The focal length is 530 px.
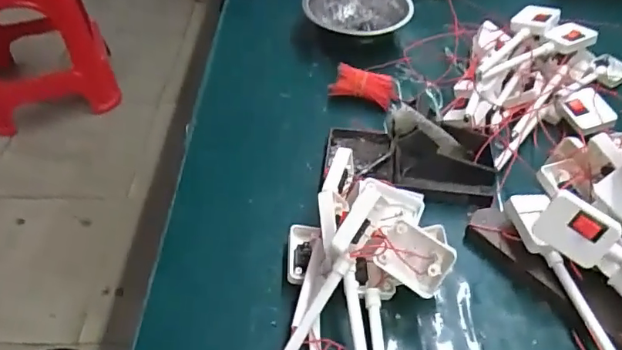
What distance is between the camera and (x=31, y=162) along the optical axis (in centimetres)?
144.7

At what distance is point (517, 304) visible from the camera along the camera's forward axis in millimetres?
403

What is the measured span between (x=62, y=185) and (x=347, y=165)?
1201mm

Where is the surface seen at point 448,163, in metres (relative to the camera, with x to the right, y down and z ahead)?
(0.117, -0.010, 0.448)

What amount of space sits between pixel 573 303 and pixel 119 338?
991 mm

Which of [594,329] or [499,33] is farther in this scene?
[499,33]

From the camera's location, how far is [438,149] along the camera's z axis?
44.0 cm

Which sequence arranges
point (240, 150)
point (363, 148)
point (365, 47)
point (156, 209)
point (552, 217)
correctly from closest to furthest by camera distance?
1. point (552, 217)
2. point (363, 148)
3. point (365, 47)
4. point (240, 150)
5. point (156, 209)

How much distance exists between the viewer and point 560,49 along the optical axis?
54.1 cm

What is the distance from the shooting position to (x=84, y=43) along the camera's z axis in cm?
141.7

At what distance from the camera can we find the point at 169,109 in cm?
161.3

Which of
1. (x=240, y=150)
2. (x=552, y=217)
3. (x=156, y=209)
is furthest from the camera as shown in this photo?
(x=156, y=209)

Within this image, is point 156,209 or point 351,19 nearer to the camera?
point 351,19

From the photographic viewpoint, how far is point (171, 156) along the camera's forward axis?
1.49 metres

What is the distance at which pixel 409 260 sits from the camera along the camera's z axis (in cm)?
36.8

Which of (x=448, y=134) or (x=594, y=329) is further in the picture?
(x=448, y=134)

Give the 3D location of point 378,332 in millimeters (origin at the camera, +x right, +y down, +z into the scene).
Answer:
(48, 111, 374)

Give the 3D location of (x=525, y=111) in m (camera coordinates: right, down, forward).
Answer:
(0.208, -0.062, 0.513)

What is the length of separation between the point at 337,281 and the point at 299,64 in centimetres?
35.1

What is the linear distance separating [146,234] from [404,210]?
102.4 centimetres

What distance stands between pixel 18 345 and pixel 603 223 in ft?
3.83

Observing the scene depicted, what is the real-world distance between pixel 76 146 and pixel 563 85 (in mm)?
1321

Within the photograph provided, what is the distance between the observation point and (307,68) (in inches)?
24.41
